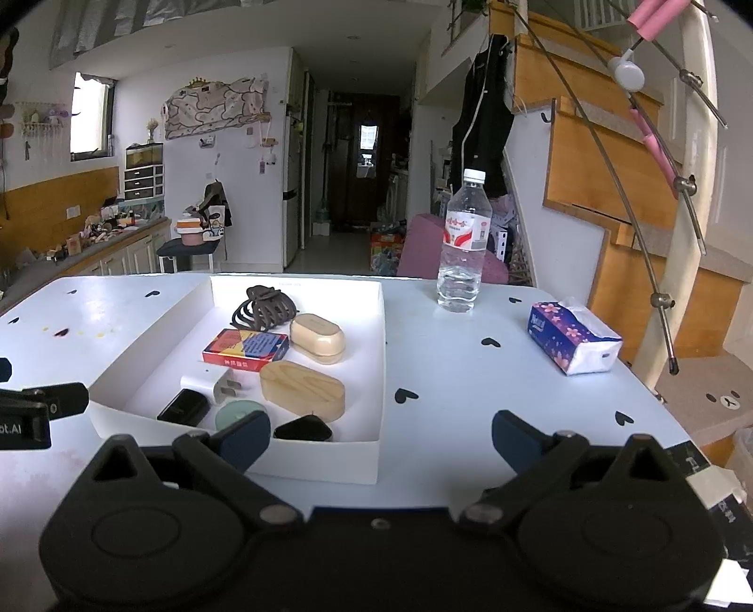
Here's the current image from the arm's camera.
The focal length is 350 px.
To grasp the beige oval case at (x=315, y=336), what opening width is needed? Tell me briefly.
Looks like 4.5 centimetres.

